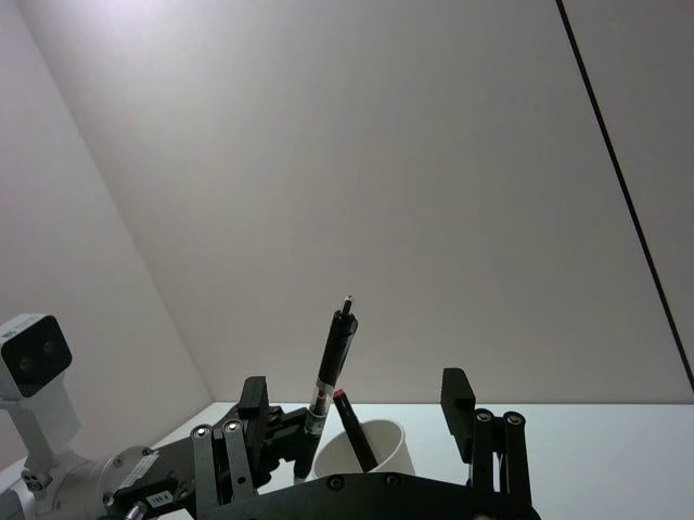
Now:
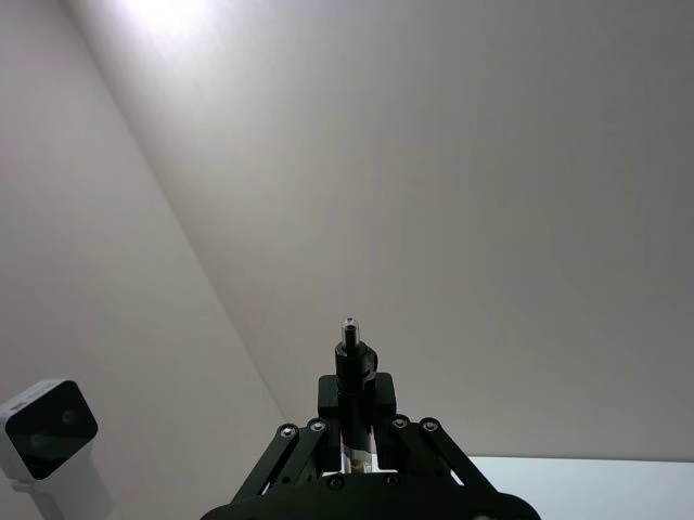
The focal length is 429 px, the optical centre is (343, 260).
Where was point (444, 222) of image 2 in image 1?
[371, 203]
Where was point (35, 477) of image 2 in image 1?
[23, 395]
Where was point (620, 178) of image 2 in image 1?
[511, 188]
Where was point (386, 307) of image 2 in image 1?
[311, 272]
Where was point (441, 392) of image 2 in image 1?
[352, 349]
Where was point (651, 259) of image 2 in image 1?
[524, 252]
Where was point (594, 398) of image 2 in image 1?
[472, 356]
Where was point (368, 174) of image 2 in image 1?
[308, 151]
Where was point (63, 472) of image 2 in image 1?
[43, 394]
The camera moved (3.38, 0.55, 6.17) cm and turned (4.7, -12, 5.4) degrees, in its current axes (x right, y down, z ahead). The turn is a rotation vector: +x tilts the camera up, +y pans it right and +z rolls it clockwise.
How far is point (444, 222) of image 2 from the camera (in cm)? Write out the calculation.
In image 1: (371, 203)
Lens distortion: small
With the camera's turn undone = (371, 203) rotated by (-4.7, 12, -5.4) degrees = (459, 230)
Parallax in x = 459 − 444 = 15 px
Pixels from centre = 459 − 343 = 116 px
Depth = (focal length × move right − pixels from centre × move ahead) / parallax = (429 × 3.38 − 116 × 6.17) / 15 = (1450.02 − 715.72) / 15 = 734.3 / 15 = 49.0 cm
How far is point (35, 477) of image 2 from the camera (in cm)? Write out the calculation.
In image 1: (23, 395)
Lens distortion: small
With the camera's turn undone = (23, 395) rotated by (-4.7, 12, -5.4) degrees = (152, 440)
Parallax in x = 152 − 35 = 117 px
Pixels from centre = 152 − 343 = -191 px
Depth = (focal length × move right − pixels from centre × move ahead) / parallax = (429 × 3.38 − (-191) × 6.17) / 117 = (1450.02 − (-1178.47)) / 117 = 2628.49 / 117 = 22.5 cm
